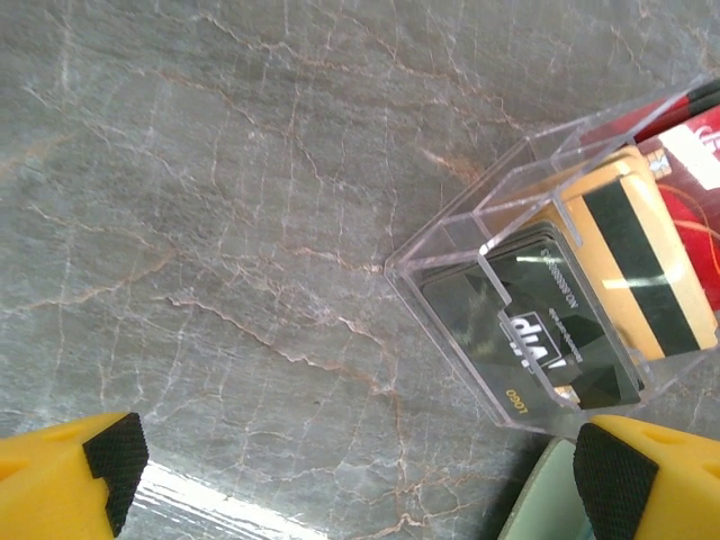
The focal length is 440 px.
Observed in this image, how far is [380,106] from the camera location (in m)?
0.178

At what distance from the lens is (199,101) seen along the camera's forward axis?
154 mm

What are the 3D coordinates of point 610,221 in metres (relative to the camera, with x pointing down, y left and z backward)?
(-0.018, -0.094, -0.161)

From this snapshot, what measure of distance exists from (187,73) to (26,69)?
0.047 meters

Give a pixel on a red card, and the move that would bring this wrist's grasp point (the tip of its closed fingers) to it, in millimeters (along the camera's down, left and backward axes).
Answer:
(686, 208), offset (-59, -127, -75)

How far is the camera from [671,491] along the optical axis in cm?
6.7

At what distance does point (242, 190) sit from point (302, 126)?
33 mm

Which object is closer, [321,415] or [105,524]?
[105,524]

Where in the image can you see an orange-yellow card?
(630,253)

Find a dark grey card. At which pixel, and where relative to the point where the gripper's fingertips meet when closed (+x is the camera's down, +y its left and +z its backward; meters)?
[540, 326], offset (-0.013, -0.072, -0.079)

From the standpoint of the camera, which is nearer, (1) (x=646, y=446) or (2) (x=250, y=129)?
(1) (x=646, y=446)

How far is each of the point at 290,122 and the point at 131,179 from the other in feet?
0.197

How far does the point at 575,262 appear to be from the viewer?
15.7 cm

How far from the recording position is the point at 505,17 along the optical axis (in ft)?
0.634

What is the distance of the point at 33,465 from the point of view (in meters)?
0.068

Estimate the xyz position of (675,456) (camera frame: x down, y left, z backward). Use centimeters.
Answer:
(3.0, -5.2, -7.1)

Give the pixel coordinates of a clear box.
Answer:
(529, 281)

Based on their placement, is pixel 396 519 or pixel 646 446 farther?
pixel 396 519

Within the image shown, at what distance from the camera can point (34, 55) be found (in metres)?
0.136

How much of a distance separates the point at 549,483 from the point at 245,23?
9.77 inches

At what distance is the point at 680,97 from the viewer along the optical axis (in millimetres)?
153
